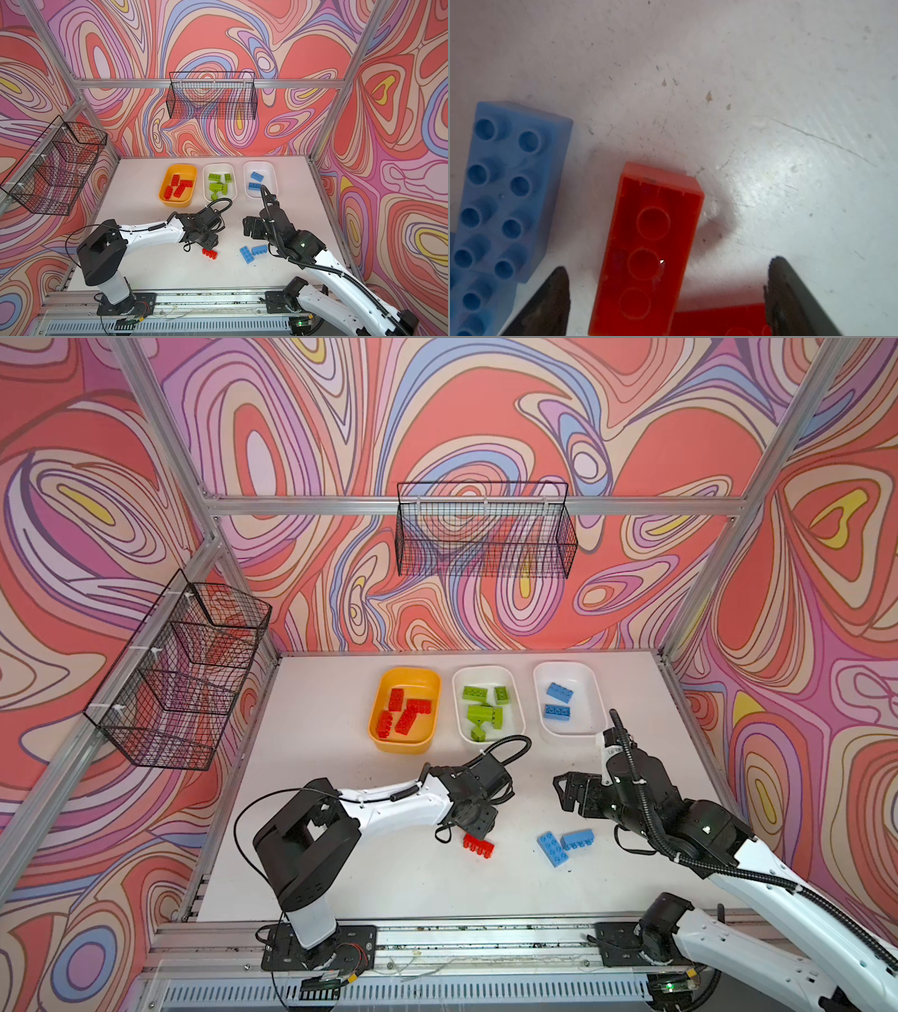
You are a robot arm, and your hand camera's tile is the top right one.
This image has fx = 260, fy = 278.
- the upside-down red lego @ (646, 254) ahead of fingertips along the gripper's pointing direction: 1.2 cm
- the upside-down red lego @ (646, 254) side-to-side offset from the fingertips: 0.1 cm right
